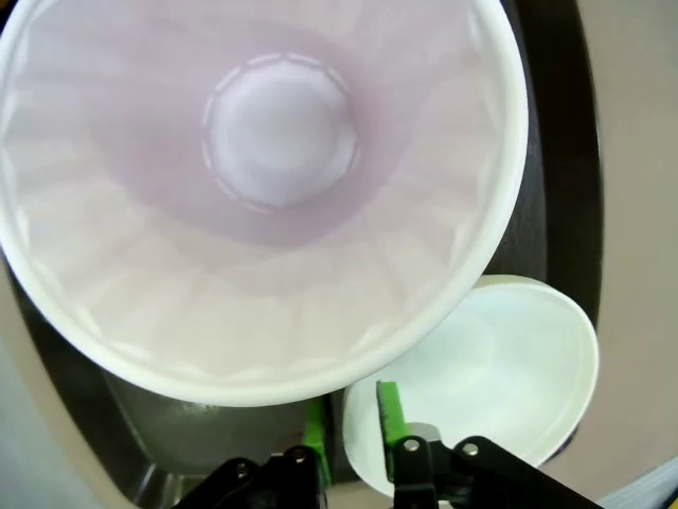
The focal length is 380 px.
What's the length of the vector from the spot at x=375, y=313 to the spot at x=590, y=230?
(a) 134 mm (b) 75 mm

a

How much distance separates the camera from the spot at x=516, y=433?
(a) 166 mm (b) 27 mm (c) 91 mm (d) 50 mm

a

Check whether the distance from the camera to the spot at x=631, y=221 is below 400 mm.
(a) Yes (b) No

a

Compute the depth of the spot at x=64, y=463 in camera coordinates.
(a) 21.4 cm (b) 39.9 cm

a

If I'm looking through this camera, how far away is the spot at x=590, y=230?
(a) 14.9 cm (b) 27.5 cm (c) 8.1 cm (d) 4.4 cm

a

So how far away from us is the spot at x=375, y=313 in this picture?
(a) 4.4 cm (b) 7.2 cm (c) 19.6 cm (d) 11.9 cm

b

